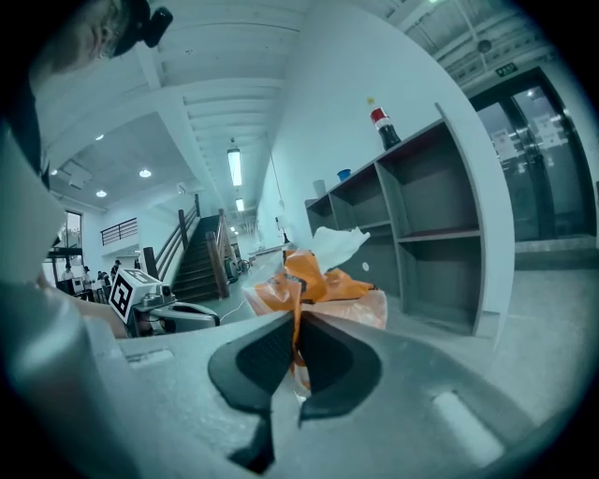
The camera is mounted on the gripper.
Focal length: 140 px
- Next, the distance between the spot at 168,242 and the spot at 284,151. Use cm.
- 369 centimetres
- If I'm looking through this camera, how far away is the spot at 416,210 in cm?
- I'd estimate 42 centimetres.
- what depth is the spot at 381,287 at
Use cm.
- 65 centimetres, roughly.
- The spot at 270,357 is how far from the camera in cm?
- Estimated at 7 centimetres.
